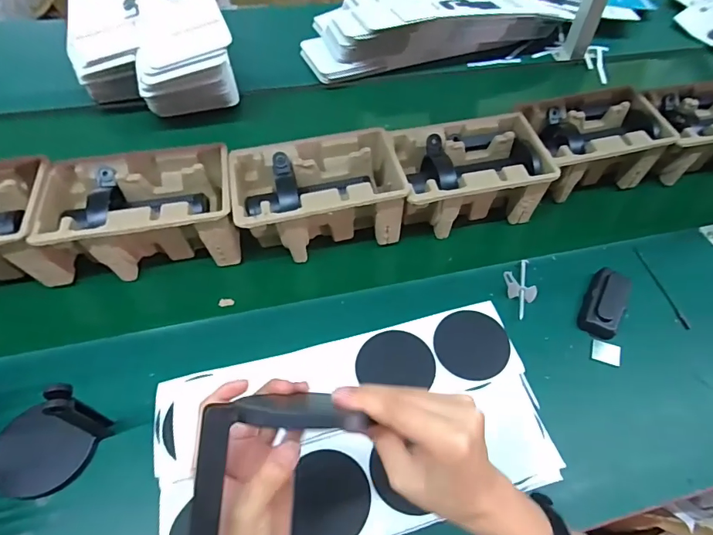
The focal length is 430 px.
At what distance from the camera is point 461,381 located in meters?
0.500

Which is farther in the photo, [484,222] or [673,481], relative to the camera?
[484,222]

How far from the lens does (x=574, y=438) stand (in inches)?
18.75

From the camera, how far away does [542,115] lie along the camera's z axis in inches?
27.27

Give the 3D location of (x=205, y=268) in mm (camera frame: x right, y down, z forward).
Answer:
(-214, 4, 647)

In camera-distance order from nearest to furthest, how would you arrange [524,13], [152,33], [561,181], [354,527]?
[354,527] → [561,181] → [152,33] → [524,13]

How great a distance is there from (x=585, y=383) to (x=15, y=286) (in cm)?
76.5

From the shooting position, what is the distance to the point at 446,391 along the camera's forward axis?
494mm

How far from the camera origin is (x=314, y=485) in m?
0.426

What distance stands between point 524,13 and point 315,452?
98.5 centimetres

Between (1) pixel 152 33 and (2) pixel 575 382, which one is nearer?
(2) pixel 575 382

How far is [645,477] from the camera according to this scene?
44.8 cm

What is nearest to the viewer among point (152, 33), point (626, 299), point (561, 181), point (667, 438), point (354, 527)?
point (354, 527)

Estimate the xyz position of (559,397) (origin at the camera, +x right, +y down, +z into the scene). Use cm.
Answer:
(25.4, 16.2, 50.0)

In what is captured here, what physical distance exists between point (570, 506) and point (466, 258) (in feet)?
1.255

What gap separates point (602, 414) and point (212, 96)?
2.703 feet

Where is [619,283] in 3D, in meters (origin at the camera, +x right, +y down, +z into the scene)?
(0.371, 0.024, 0.568)

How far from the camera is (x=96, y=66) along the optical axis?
2.705 feet

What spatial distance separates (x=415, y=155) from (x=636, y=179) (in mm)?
396

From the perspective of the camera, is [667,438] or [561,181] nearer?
[667,438]

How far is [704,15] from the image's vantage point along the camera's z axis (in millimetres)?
1090

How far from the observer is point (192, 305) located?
65.9 centimetres

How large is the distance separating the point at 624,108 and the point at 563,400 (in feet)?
1.656
